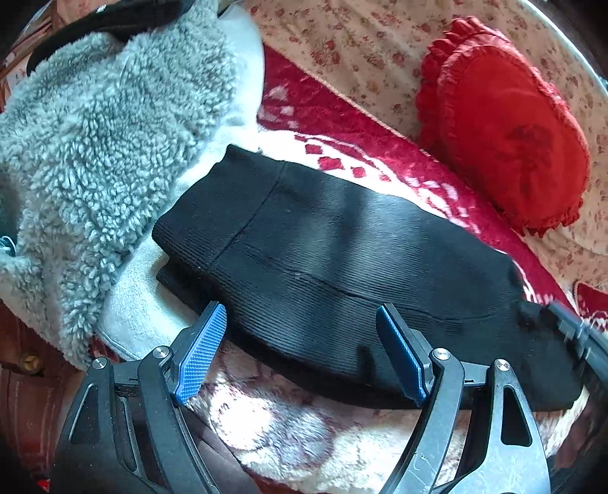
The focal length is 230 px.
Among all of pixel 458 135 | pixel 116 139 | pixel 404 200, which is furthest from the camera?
pixel 458 135

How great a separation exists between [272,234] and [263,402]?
0.11 m

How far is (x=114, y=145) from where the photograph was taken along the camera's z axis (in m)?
0.12

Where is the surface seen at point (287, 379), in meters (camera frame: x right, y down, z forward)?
(-0.009, 0.085, 0.135)

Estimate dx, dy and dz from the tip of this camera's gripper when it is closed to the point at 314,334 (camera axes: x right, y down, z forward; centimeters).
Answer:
(0.8, 1.2, -0.9)

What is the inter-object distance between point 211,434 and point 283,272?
129mm

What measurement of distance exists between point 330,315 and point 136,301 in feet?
0.43

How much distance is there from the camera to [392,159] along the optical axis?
260mm

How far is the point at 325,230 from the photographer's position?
15.5cm

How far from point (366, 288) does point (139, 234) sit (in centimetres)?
16.5

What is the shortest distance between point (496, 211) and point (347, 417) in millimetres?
407

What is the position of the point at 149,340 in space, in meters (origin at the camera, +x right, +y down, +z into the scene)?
(-0.100, 0.061, 0.123)

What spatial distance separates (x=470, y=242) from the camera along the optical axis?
0.559 ft

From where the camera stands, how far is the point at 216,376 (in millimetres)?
132

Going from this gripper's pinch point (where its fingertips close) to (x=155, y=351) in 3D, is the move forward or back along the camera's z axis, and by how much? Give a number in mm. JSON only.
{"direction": "back", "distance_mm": 62}

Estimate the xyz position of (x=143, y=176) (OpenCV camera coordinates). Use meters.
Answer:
(-0.117, -0.054, 0.139)

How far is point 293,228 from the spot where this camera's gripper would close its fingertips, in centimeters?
5.3

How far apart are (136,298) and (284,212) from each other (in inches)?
4.75

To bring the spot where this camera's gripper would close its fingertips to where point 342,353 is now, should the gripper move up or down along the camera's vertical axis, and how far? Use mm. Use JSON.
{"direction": "down", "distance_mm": 23}

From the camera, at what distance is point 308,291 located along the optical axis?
0.440ft

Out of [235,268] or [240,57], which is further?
[240,57]

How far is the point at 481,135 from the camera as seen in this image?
0.25 m

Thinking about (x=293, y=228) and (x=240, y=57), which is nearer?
(x=293, y=228)

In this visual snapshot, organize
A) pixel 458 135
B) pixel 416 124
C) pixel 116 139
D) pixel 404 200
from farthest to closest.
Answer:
1. pixel 416 124
2. pixel 458 135
3. pixel 404 200
4. pixel 116 139

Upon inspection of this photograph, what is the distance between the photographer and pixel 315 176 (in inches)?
6.75

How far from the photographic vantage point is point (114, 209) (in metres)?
0.12
